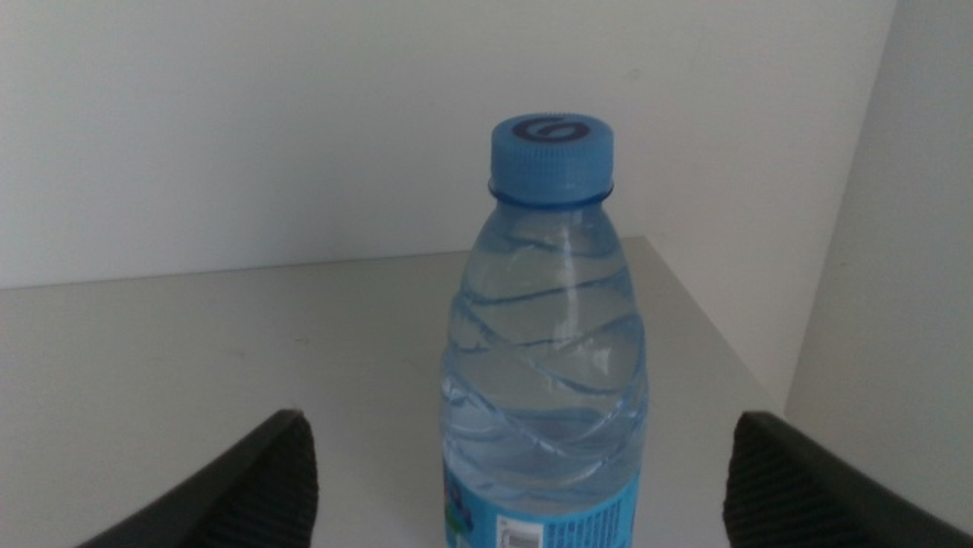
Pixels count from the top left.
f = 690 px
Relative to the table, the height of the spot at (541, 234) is 14.7 cm.
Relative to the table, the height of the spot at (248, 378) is 0.0 cm.
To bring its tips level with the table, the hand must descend 14.2 cm.
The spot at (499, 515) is 5.8 cm above the table.
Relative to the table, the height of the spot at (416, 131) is 8.8 cm.
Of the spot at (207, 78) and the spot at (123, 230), the spot at (207, 78) is higher.
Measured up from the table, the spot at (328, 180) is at 5.8 cm.
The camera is 23.0 cm above the table.
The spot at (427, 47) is 13.8 cm above the table.
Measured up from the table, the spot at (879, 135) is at 8.5 cm.
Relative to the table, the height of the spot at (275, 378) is 0.0 cm.
